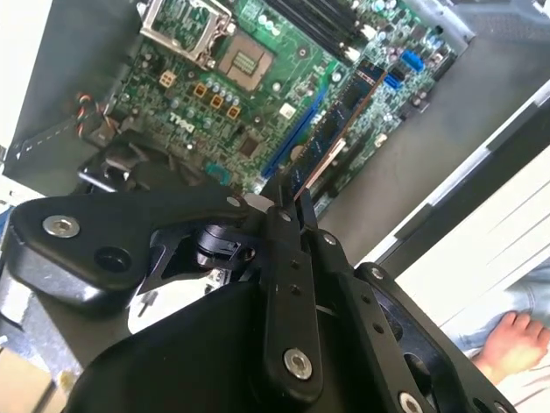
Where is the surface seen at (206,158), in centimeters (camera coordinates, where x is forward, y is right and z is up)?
(36.6, -7.3, 5.1)

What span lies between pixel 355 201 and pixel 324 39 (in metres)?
0.155

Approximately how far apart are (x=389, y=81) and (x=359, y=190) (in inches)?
4.23

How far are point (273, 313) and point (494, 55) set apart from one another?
302 millimetres

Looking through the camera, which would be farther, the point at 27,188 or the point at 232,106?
the point at 232,106

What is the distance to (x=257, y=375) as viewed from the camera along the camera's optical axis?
0.062 m

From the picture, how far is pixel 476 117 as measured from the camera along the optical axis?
255 mm

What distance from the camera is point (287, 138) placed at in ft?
1.152

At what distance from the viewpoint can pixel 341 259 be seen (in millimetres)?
115

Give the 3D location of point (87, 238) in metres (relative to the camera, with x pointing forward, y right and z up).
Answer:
(0.070, -0.038, -0.007)

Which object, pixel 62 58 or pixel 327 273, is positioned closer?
pixel 327 273

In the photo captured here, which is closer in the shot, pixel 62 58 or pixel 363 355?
pixel 363 355

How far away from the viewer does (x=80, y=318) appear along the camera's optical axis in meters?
0.065

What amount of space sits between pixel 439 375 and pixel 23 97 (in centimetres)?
24.2

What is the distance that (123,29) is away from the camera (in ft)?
0.910

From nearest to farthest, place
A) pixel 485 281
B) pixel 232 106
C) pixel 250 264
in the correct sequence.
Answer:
pixel 250 264 < pixel 232 106 < pixel 485 281

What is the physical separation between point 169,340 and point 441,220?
7.94 inches

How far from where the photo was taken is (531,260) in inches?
18.12

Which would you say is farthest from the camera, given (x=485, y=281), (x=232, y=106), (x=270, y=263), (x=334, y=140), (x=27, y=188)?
(x=485, y=281)

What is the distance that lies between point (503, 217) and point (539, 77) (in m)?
0.247

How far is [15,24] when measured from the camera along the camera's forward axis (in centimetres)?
17.9

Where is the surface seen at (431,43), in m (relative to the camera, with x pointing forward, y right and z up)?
(0.303, 0.138, 0.144)

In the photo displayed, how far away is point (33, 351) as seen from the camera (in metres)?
0.071
